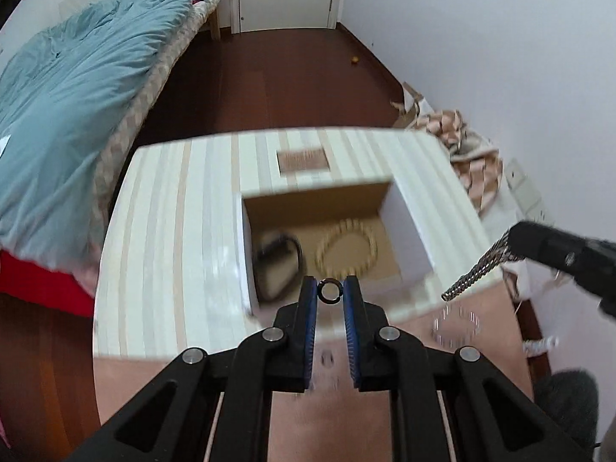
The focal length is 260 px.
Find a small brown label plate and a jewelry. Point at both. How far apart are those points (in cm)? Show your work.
Small brown label plate: at (308, 159), depth ≈ 39.2 cm
Jewelry: at (348, 226), depth ≈ 32.9 cm
Gap across the image ≈ 11.4 cm
Depth gap = 39.2 - 32.9 = 6.3 cm
Total distance = √(gap across the image² + depth gap²) = √(11.4² + 6.3²) = 13.0 cm
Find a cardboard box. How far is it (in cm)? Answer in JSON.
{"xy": [305, 215], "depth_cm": 31.3}
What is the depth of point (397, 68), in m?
1.31
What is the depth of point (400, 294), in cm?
29.2
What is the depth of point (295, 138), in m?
0.41
